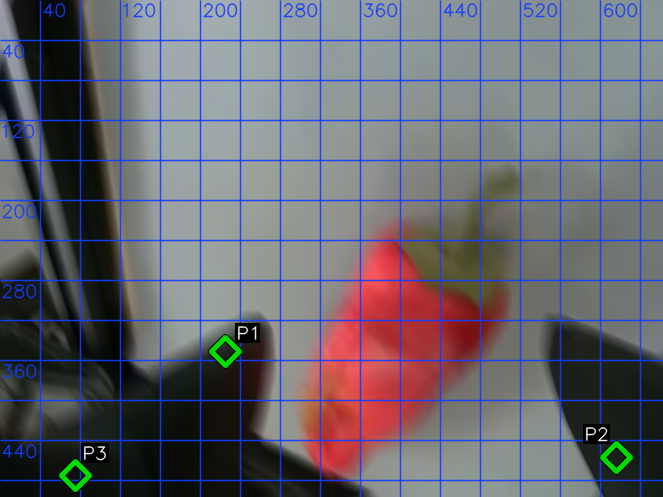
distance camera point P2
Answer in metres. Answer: 0.078 metres
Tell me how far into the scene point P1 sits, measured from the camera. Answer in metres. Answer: 0.088 metres
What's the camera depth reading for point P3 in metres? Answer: 0.048 metres
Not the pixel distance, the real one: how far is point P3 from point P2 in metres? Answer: 0.081 metres
